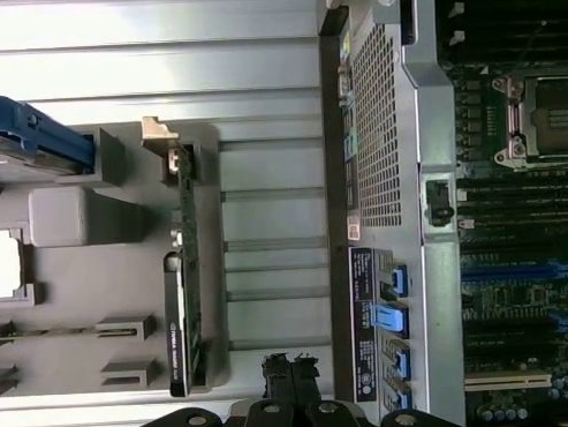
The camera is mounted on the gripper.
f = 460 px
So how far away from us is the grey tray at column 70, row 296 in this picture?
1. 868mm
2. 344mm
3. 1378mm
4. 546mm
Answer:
2
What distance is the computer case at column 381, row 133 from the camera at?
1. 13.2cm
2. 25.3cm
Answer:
2
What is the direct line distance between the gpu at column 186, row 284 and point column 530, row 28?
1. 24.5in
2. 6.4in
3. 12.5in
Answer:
3
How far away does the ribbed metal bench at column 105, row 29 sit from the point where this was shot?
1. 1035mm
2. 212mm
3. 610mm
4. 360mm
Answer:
4
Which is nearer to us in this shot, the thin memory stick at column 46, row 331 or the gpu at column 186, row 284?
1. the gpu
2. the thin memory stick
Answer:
1
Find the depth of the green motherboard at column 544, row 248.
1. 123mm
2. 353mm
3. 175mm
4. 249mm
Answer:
2
